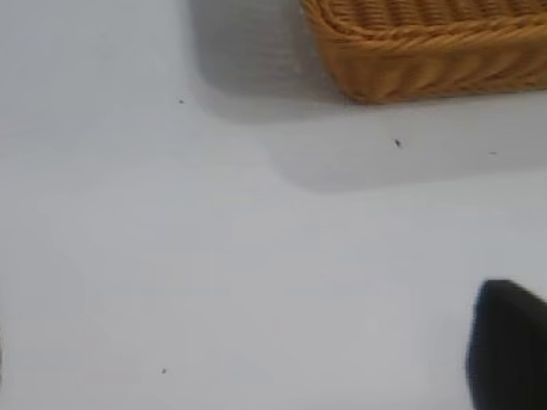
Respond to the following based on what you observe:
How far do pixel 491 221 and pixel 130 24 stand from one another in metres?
0.259

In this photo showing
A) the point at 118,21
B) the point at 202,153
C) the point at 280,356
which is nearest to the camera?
the point at 280,356

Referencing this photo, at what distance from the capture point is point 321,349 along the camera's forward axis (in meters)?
0.350

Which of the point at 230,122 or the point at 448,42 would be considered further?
the point at 230,122

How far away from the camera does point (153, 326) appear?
1.158ft

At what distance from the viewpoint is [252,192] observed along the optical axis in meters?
0.398

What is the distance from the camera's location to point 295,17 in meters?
0.479

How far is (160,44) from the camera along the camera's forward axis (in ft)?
1.516

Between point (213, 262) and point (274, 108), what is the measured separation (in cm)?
11.1

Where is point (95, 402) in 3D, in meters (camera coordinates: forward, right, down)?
(0.332, -0.081, 0.090)

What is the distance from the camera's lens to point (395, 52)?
36.3cm

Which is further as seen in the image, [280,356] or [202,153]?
[202,153]

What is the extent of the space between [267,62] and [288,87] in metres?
0.026

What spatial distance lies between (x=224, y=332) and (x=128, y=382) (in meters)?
0.051

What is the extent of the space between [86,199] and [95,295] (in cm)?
6.0

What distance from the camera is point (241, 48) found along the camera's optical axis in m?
0.462

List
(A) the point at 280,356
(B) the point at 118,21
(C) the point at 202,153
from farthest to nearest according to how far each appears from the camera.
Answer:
1. (B) the point at 118,21
2. (C) the point at 202,153
3. (A) the point at 280,356

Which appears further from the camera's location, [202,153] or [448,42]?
[202,153]

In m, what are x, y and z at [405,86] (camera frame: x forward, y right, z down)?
(0.412, 0.075, -0.068)

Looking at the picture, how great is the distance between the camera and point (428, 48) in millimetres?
360

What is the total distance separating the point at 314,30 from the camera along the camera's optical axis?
0.374 metres

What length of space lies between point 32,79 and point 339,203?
0.675 ft

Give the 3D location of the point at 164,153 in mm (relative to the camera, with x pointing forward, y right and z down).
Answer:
(412, -63, -30)
